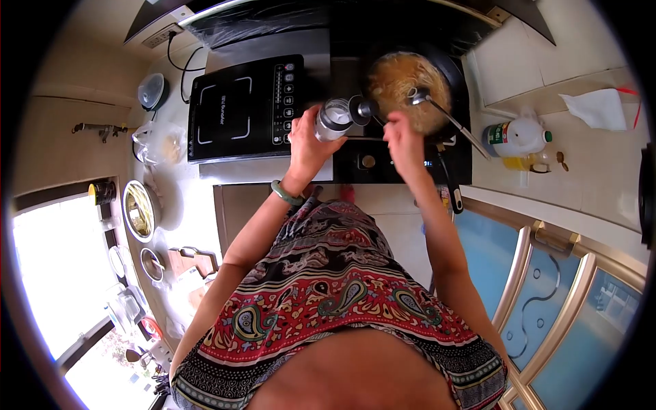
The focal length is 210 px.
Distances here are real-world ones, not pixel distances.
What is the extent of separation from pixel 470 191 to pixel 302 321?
34.91 inches

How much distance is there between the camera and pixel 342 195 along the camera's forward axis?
54.19 inches

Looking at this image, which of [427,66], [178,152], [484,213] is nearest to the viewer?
[427,66]

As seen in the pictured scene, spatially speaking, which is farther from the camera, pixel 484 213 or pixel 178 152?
pixel 484 213

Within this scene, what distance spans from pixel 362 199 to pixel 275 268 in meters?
1.328

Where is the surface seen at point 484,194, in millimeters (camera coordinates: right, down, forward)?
(663, -13, 761)

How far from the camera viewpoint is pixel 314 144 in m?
0.356

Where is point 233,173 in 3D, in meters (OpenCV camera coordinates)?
(-0.292, -0.069, 0.555)

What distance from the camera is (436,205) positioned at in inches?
14.52

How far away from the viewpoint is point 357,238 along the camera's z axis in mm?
451

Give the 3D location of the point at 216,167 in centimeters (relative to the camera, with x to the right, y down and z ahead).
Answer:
(-34.6, -8.6, 54.2)

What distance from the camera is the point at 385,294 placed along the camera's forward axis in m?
0.240

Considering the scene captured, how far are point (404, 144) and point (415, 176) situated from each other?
61 mm

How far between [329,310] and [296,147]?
10.57 inches

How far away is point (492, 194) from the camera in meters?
0.747

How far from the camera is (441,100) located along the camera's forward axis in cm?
52.6

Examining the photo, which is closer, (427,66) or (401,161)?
(401,161)

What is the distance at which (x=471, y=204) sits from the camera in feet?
2.910

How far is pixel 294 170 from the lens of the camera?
363mm

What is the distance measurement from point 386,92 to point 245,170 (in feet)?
1.485

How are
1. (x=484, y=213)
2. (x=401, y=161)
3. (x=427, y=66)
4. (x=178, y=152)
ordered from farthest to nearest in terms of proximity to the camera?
(x=484, y=213) → (x=178, y=152) → (x=427, y=66) → (x=401, y=161)

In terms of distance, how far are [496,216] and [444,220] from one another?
78.5 cm

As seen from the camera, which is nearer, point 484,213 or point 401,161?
point 401,161
